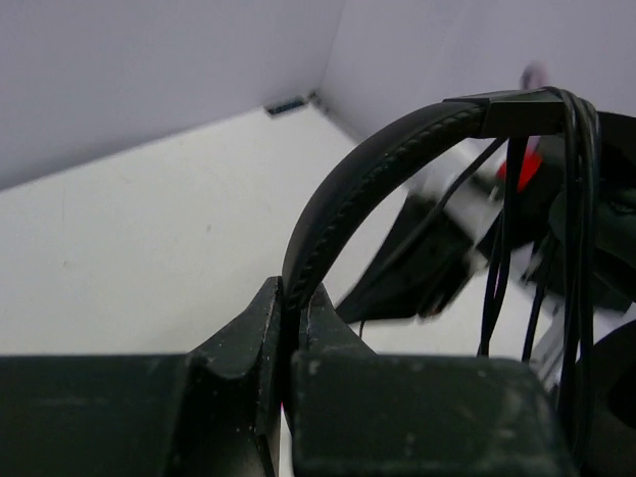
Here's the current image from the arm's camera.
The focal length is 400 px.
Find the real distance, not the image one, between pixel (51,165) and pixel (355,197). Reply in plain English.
The actual distance between pixel (51,165) and pixel (355,197) is close to 685 mm.

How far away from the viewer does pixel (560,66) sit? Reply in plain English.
Pixel (560,66) is at a depth of 605 mm.

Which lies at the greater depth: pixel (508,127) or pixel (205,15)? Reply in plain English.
Between pixel (508,127) and pixel (205,15), the more distant from the lens is pixel (205,15).

